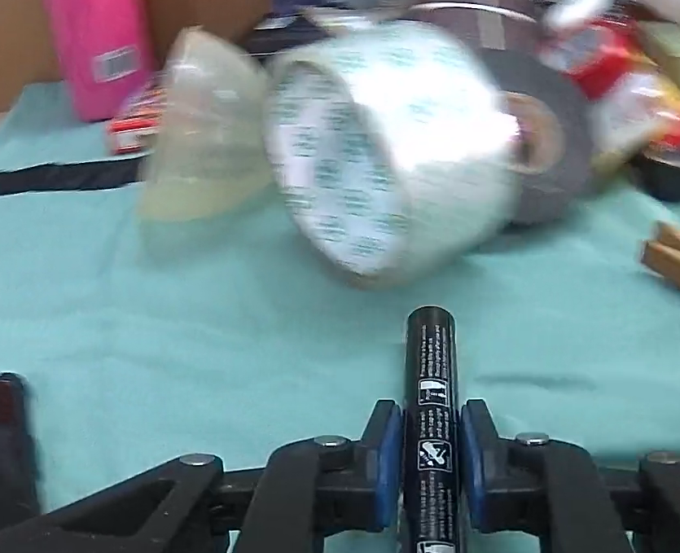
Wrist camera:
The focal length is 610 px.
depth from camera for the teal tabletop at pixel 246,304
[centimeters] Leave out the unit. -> 22.3
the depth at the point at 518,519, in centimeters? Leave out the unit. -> 9.3
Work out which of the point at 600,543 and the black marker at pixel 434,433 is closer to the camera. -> point at 600,543
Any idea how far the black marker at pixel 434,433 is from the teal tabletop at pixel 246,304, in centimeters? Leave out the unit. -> 10.9
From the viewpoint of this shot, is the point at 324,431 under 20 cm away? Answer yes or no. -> Yes
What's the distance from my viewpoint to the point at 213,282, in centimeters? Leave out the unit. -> 23.7
